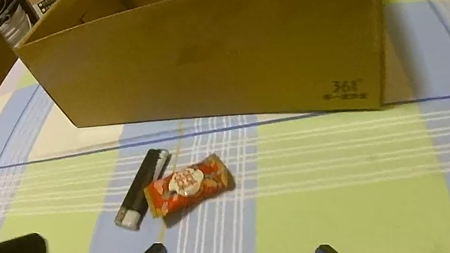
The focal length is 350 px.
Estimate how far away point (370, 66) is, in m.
0.246
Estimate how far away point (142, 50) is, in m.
0.267
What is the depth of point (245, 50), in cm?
25.4
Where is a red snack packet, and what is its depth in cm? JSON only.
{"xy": [200, 180], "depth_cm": 27.2}
